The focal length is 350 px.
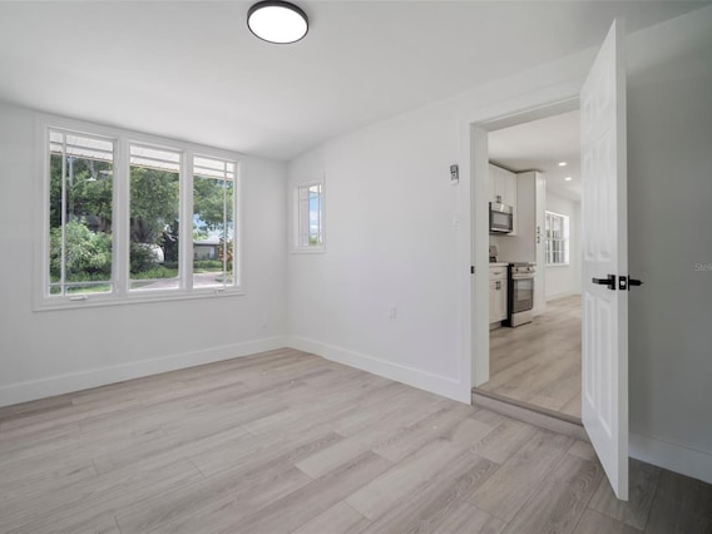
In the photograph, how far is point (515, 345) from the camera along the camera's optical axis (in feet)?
14.2

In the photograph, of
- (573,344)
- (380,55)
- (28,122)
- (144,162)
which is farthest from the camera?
(573,344)

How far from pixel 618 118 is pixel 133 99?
3344 millimetres

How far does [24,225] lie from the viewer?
280 centimetres

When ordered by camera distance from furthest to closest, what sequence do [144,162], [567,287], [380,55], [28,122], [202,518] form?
[567,287] → [144,162] → [28,122] → [380,55] → [202,518]

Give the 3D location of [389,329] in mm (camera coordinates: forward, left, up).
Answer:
(3455, -321, -613)

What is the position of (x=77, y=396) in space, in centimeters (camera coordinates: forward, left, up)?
(289, 242, -113)

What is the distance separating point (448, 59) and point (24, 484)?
3586 mm

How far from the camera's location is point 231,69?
2.47 m

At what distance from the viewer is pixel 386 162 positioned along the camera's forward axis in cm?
347

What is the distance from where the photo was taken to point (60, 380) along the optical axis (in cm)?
294

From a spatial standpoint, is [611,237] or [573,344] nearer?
[611,237]

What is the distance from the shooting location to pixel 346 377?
344 centimetres

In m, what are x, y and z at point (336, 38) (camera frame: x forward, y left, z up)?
(2.18, 0.13, 1.43)

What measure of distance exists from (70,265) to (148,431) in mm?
1839

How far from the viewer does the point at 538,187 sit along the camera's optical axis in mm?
6016

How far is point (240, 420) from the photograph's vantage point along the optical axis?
2.51 metres

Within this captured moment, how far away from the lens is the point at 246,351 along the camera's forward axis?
4239 millimetres

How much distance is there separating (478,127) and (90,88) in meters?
3.08

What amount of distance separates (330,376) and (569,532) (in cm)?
227

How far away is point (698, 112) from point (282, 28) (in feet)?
7.57

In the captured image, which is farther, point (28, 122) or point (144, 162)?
point (144, 162)
